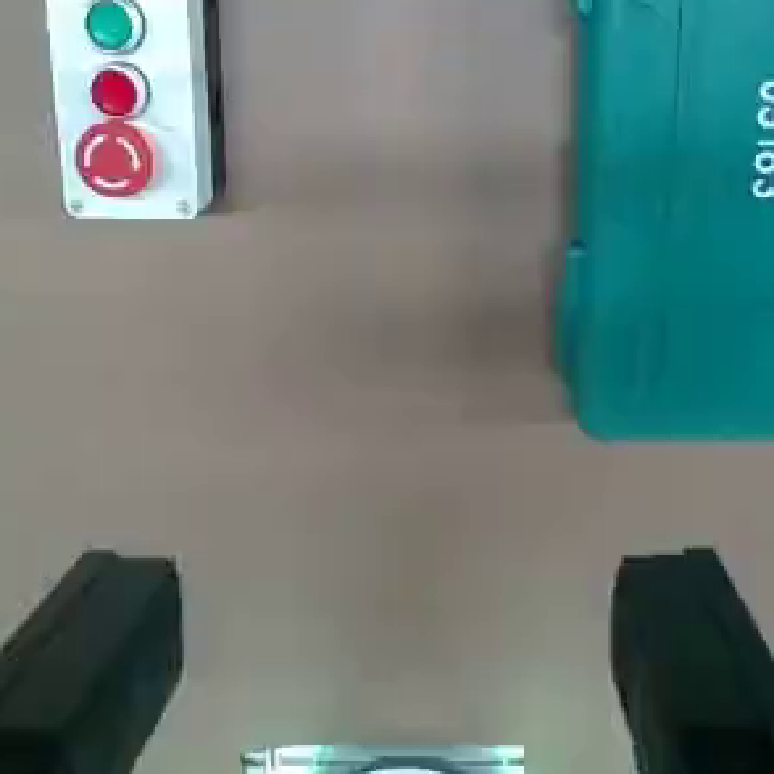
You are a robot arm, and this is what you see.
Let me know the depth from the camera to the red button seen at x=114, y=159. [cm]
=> About 50.8 centimetres from the camera.
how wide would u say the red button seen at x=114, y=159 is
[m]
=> 0.038 metres
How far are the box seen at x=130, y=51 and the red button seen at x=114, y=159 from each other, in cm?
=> Close to 5.4 centimetres.
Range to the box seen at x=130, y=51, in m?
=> Maybe 0.507 metres.
